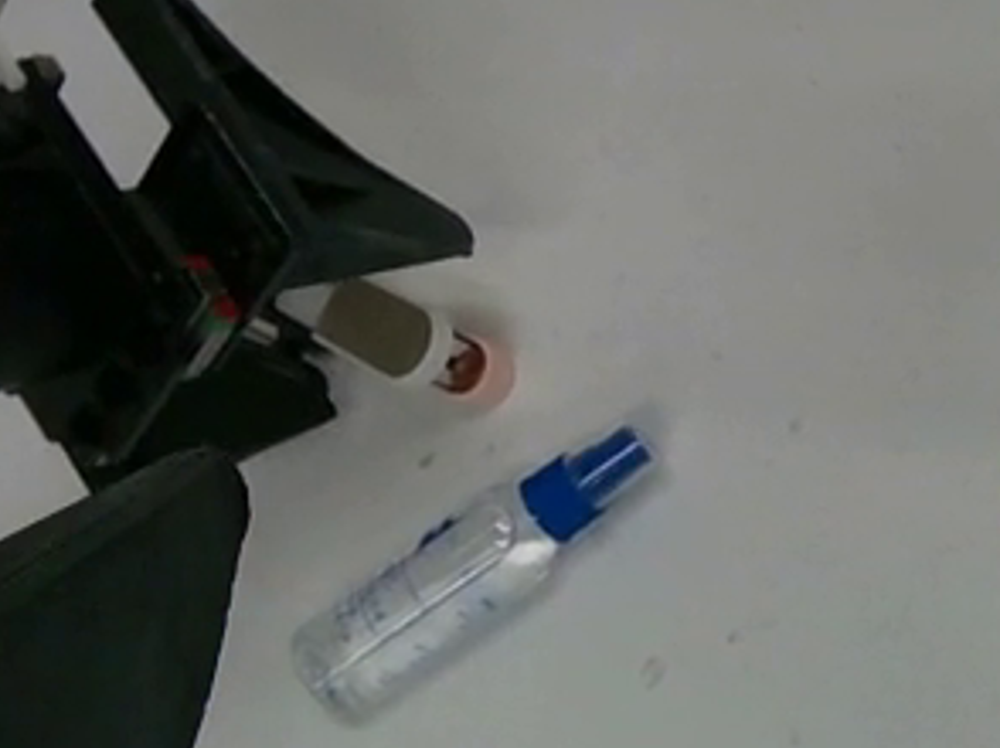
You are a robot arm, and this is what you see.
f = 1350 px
<question>Which of the block at (396,334) or the bottle at (467,576) has the larger y coordinate if y increases downward in the image?</question>
<answer>the bottle</answer>
<question>If the picture were flipped upside down, would the bottle at (467,576) be below the block at (396,334)?</question>
<answer>no</answer>
